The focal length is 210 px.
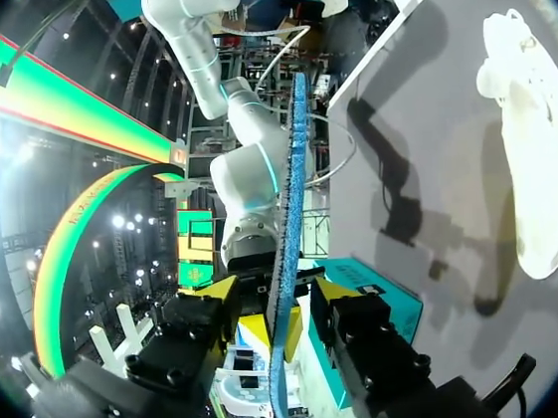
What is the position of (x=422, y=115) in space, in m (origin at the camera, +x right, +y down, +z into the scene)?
(0.280, -0.181, 0.312)

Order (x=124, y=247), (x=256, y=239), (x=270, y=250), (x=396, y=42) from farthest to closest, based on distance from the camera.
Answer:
(x=124, y=247) > (x=396, y=42) > (x=256, y=239) > (x=270, y=250)

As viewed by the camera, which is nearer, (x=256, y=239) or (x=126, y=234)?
(x=256, y=239)

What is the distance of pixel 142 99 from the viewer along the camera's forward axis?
4380 mm

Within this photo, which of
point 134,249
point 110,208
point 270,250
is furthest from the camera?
point 134,249

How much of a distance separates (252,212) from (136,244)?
6.171 meters

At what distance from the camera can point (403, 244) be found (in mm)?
398

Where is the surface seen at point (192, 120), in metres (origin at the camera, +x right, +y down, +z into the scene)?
(-1.004, -1.003, 2.129)

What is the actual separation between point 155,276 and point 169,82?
632.7 centimetres

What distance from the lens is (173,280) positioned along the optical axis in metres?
6.690

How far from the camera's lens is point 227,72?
6.885 ft

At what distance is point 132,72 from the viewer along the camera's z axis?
3.624 meters

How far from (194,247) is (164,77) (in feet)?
19.131

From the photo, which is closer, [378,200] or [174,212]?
[378,200]

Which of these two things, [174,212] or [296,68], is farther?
[174,212]

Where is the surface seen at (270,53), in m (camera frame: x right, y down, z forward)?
(-0.127, -1.921, 2.086)

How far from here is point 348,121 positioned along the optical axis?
683mm

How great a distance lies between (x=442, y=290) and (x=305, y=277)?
27.7 centimetres

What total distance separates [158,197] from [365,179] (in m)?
6.733

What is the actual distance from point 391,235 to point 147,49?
7.010 m

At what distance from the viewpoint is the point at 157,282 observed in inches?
228.87

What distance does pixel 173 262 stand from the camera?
6707 mm

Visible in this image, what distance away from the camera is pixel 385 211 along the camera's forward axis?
0.478 meters
